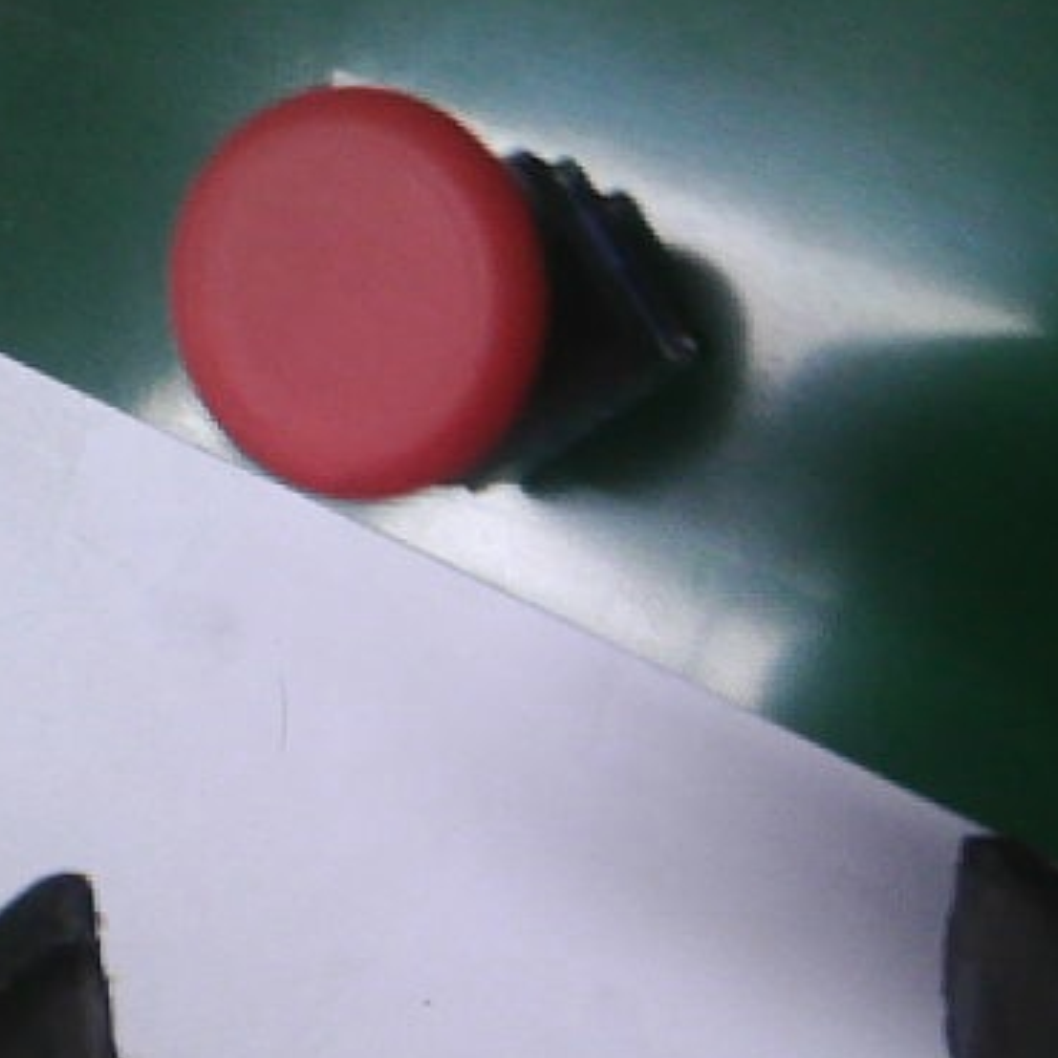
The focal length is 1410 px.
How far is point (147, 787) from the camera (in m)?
0.309
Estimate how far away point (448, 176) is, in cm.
12.3
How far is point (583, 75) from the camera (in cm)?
19.6
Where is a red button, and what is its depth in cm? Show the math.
Location: (359, 282)
Edge pixels: (358, 90), (358, 497)
Size in the image = 497 - 90 = 407 px
Actual size: about 3.6 cm
Depth = focal length * actual size / size in the image = 1410 * 3.6 / 407 = 12.5 cm
